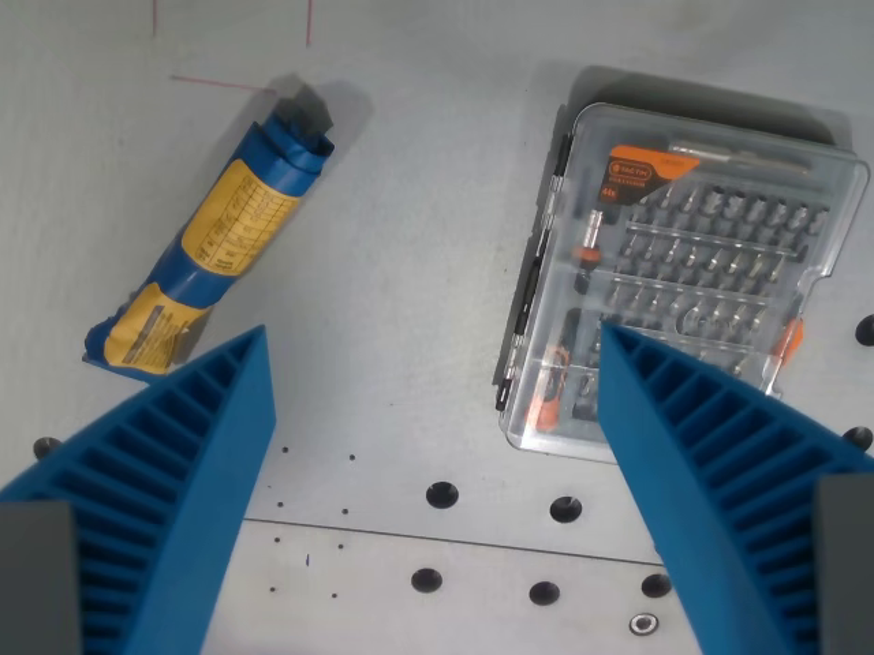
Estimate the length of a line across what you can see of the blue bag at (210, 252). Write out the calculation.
True span: about 16.1 cm
Edges: (116, 372), (326, 106)
Span in pixels = sqrt((326 - 116)^2 + (372 - 106)^2) = 339 px
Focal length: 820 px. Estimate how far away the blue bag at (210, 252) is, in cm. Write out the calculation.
Depth = focal length * true span / span in pixels = 820 * 16.1 / 339 = 38.9 cm
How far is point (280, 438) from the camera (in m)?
0.45
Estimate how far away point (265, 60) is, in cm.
36.1
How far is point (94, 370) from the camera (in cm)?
42.9
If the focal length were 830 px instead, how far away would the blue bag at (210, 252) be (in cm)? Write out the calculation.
Depth = focal length * true span / span in pixels = 830 * 16.1 / 339 = 39.4 cm
